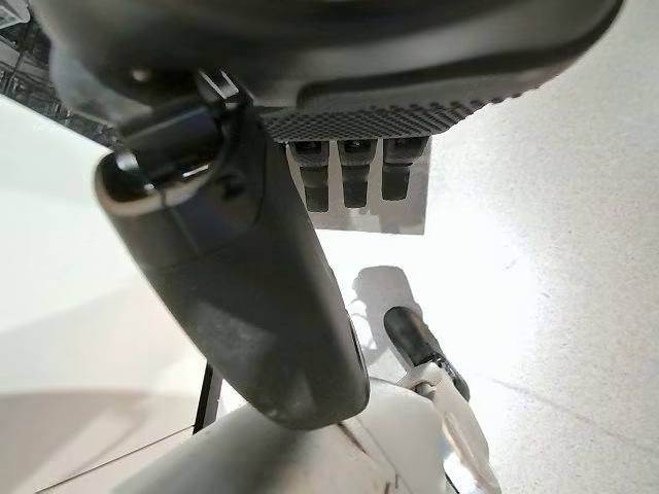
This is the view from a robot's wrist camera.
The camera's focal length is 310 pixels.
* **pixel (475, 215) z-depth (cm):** 62.4
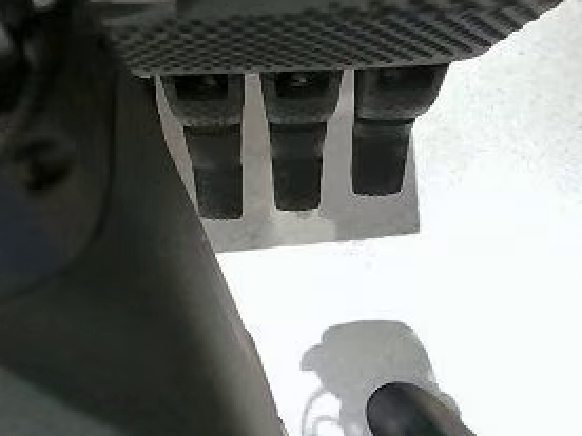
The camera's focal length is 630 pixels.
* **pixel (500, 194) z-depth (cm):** 65.8
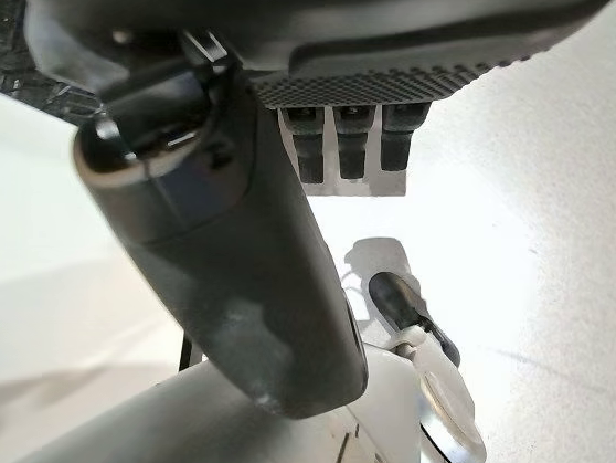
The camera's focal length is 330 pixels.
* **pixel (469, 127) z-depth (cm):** 62.9
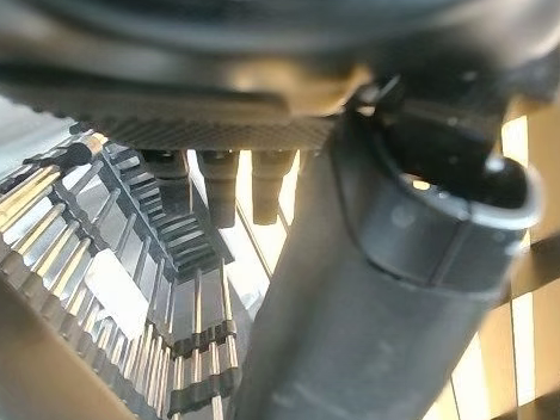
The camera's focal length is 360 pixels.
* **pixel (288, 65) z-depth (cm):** 5.4
